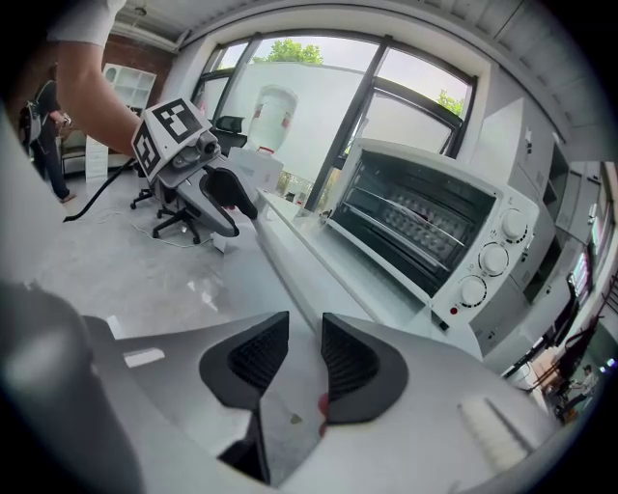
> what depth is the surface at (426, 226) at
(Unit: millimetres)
Somewhere near 385 mm.
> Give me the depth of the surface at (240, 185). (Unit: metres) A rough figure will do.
Roughly 0.20 m.
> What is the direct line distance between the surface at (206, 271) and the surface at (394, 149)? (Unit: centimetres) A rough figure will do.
~117 cm
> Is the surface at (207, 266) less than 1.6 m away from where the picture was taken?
yes
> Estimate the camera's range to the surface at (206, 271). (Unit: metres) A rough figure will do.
0.91 m.
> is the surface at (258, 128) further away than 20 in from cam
yes
